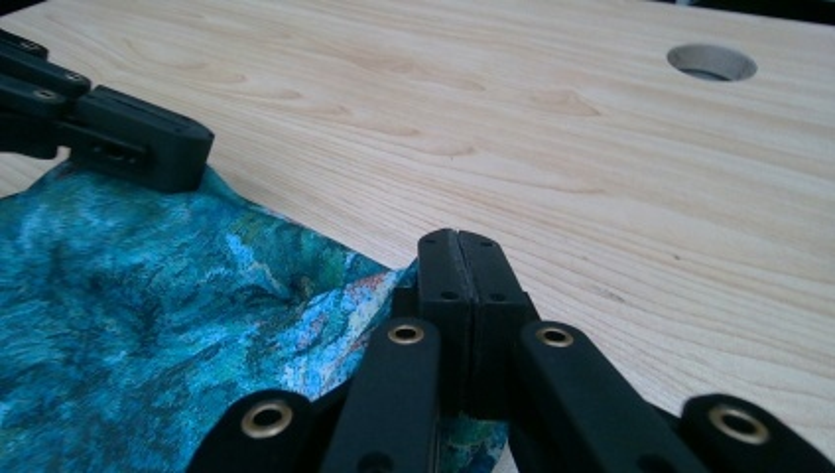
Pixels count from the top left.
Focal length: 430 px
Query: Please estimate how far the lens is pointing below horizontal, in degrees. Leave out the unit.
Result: 48
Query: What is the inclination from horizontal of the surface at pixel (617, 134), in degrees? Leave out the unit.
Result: 0
